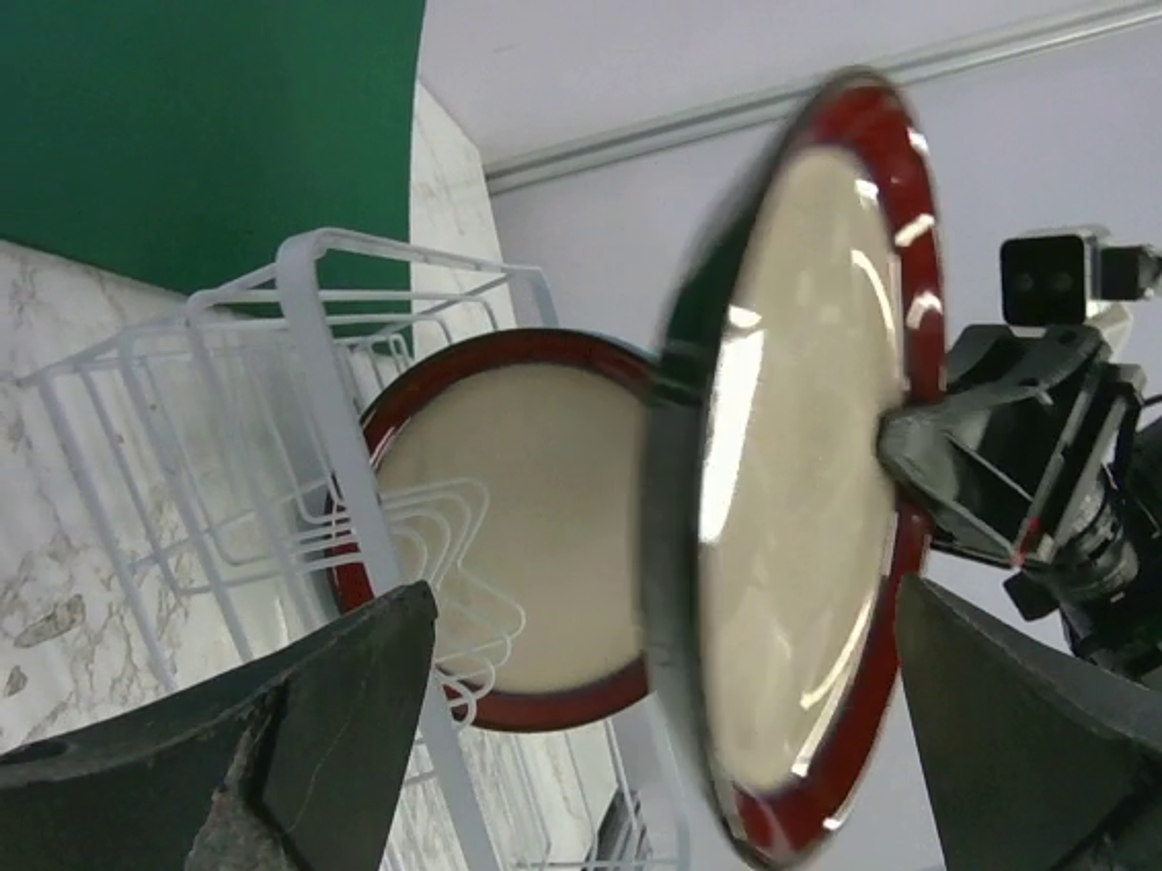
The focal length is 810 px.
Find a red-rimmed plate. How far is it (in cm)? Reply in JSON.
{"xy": [526, 411], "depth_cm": 39.2}
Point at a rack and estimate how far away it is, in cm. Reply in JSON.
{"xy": [208, 430], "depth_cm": 32.9}
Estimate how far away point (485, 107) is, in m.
0.783
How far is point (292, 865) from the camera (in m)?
0.095
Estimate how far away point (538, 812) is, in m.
0.606
